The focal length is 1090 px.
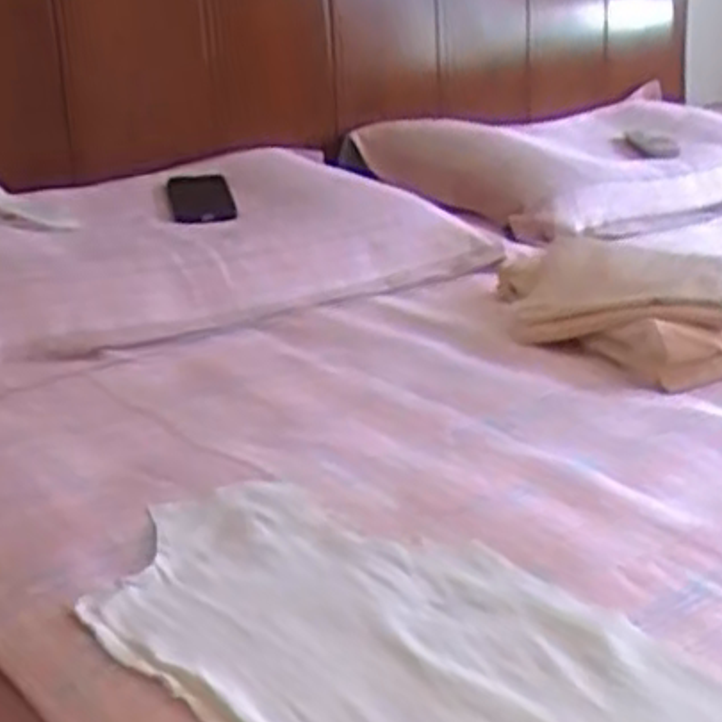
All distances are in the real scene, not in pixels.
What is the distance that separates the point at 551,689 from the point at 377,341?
0.614 m

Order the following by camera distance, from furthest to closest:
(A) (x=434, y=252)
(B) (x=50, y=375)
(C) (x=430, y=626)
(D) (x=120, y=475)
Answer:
(A) (x=434, y=252), (B) (x=50, y=375), (D) (x=120, y=475), (C) (x=430, y=626)

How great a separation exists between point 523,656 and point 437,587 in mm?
83

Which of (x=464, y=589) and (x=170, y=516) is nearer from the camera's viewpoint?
(x=464, y=589)

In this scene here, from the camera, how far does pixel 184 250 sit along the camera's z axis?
1.244m

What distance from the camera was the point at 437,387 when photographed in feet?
3.264

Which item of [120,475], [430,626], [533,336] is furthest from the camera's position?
[533,336]

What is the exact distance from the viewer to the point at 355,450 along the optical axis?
2.824ft

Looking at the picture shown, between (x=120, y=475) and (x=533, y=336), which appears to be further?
(x=533, y=336)

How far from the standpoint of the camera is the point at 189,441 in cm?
85.6

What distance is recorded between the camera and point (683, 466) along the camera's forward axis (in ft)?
2.713

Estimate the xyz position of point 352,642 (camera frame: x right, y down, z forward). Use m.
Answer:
(-0.005, 0.154, 0.597)

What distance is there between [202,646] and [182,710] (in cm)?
5.0

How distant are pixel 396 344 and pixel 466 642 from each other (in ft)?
1.838

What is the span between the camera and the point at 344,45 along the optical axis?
202.2 cm

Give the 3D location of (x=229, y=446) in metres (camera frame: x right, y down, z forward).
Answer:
(-0.102, 0.066, 0.845)

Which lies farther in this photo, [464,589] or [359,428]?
[359,428]

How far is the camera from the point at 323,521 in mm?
725

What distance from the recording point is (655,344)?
1.021m

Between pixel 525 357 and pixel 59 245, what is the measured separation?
51.9 cm

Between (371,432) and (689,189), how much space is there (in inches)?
42.83

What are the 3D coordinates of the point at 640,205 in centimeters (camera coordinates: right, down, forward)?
(43.6, -24.1, 169.0)

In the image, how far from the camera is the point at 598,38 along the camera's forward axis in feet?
8.249
